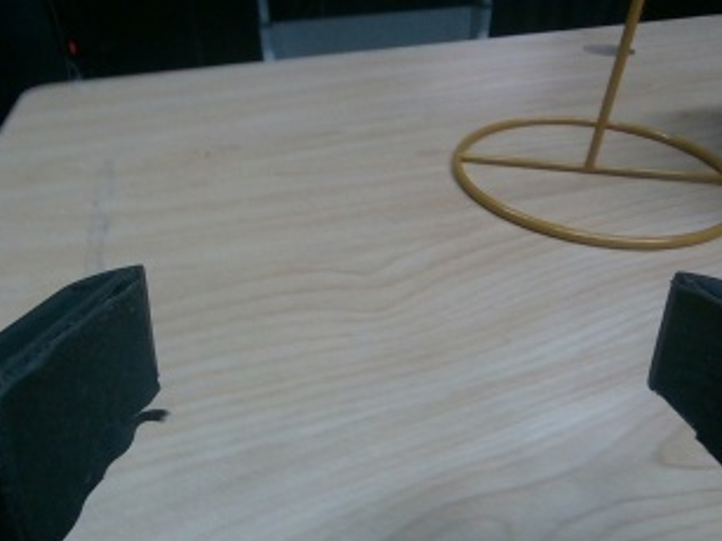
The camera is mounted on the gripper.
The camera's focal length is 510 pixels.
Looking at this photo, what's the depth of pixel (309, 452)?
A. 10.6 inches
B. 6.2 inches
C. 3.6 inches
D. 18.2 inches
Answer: B.
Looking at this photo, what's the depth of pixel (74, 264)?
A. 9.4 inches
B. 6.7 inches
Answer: A.
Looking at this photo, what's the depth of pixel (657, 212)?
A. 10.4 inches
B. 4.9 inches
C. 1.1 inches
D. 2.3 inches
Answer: A.
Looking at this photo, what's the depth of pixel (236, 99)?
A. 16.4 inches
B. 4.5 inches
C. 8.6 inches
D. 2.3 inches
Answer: A.
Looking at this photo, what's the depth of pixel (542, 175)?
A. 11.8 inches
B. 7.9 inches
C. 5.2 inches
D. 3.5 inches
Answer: A.
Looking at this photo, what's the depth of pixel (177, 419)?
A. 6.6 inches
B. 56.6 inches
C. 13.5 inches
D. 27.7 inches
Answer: A.
